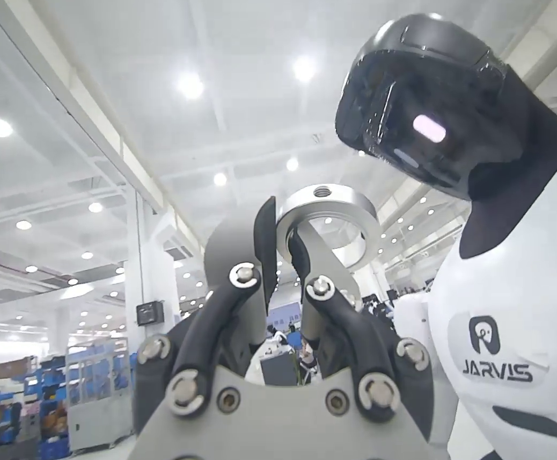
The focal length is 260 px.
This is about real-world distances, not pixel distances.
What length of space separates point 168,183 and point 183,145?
1.257 metres

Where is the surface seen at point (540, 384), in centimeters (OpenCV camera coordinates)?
(18.4, 10.9, 16.3)

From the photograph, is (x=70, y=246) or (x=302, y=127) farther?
(x=70, y=246)

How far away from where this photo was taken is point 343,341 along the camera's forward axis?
0.076 m

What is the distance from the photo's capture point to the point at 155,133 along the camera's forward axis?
481.4cm

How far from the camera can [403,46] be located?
0.250m

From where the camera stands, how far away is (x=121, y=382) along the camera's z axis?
5461mm

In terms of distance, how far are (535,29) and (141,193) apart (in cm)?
859.6

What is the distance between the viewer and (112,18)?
10.138ft

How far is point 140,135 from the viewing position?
188.87 inches

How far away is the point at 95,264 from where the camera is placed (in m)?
6.760

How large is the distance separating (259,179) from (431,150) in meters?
6.320

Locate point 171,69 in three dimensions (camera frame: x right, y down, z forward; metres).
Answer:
(-1.674, -2.498, 3.857)

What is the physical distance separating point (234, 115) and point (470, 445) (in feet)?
17.701

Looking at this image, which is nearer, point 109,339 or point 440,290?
point 440,290

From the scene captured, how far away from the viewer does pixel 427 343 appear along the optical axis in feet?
1.305

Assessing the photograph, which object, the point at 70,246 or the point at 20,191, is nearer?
the point at 20,191
